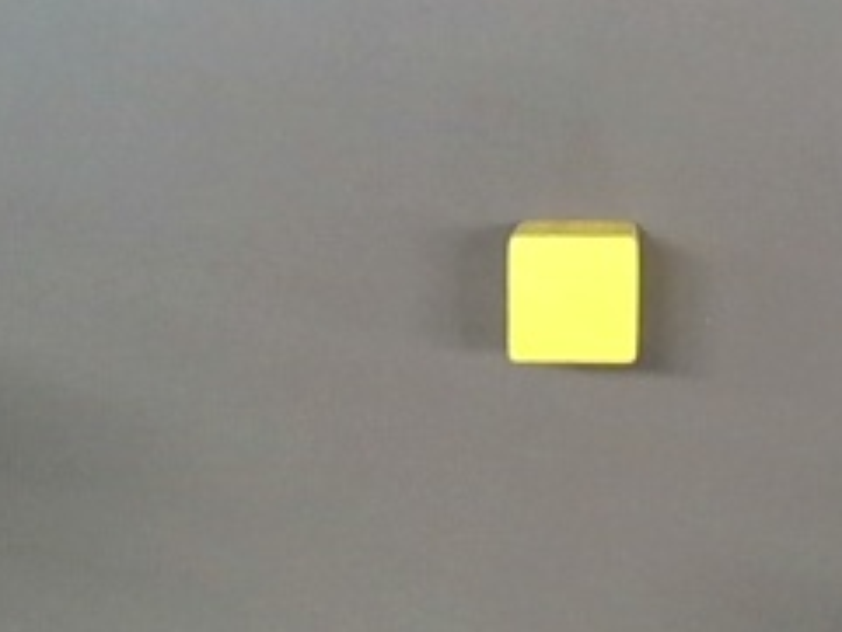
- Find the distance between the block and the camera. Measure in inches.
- 20 in
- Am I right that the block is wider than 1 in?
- yes
